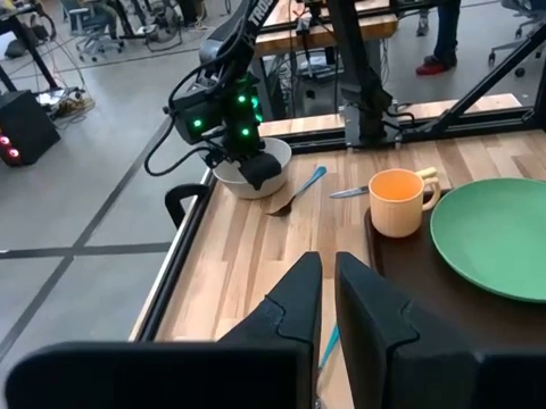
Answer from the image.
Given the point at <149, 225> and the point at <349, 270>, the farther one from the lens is the point at <149, 225>.
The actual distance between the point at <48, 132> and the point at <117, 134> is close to 2.2 ft.
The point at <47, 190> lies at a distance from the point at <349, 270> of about 10.8 ft.
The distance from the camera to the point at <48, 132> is 11.5 ft.
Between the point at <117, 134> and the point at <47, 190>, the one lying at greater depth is the point at <117, 134>.
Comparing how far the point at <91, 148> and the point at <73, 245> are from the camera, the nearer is the point at <73, 245>.
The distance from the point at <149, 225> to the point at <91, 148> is 4.8 ft.
